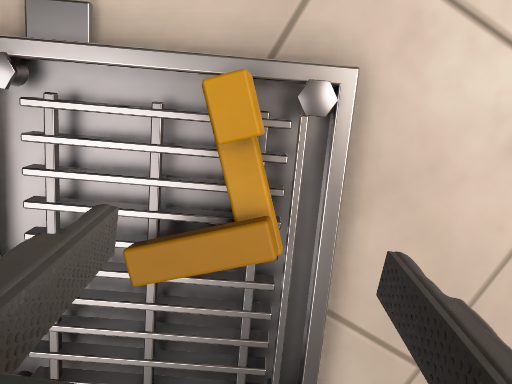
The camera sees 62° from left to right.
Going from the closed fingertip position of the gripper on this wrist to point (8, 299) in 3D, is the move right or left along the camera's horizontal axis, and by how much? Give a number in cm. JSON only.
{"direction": "left", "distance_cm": 6.2}

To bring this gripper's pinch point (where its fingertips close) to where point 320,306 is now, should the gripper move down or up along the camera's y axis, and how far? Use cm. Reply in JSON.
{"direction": "down", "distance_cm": 8.4}

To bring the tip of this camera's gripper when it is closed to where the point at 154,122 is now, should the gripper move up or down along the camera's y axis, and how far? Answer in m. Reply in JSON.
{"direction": "up", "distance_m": 0.090}

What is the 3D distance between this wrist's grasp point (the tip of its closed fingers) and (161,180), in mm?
205

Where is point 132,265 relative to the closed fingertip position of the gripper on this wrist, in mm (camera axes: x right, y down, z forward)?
(-103, 34, 160)

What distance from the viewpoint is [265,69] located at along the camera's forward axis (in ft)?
1.22

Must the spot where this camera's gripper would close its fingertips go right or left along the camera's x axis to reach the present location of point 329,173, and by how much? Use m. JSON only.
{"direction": "right", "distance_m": 0.070}

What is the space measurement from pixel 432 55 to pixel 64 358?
466 mm

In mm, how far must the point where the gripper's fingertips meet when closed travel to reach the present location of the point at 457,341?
99

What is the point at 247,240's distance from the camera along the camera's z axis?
0.35m

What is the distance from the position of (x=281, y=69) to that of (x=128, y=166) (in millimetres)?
174

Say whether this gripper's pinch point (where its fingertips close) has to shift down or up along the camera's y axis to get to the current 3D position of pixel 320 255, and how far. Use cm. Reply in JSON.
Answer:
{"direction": "down", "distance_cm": 3.2}

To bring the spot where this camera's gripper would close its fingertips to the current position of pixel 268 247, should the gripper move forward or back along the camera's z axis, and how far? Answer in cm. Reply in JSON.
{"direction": "forward", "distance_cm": 14.3}

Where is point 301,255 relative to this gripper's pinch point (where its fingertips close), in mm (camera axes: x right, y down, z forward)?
(49, 36, 233)

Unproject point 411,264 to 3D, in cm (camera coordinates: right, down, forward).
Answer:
(6.9, 3.2, 19.0)

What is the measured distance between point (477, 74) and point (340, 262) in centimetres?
22.7

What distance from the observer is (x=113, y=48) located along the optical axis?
14.53 inches

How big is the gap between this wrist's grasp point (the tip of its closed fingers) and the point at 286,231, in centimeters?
23.0

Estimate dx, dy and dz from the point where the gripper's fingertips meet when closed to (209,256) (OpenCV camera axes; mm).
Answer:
(-36, 25, 150)

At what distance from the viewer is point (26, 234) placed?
401 mm
